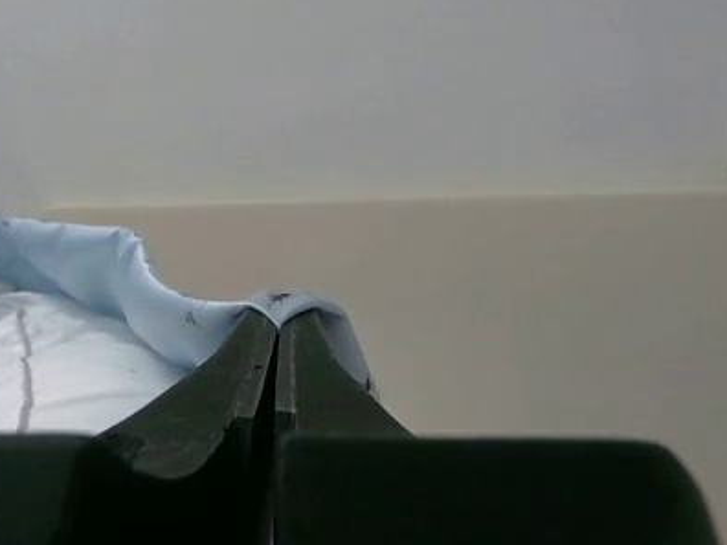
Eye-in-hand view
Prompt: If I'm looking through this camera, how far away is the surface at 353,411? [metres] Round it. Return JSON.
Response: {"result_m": 0.09}

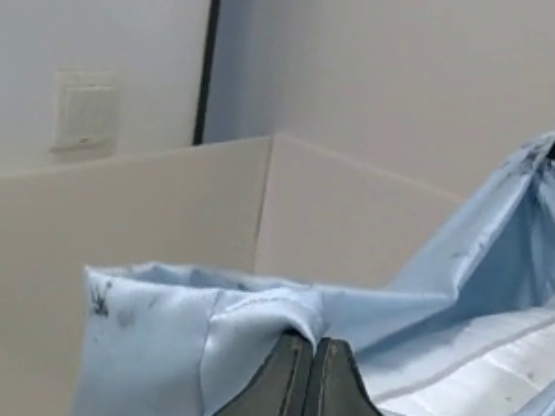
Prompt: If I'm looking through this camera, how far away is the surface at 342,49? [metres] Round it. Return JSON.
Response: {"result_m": 1.01}

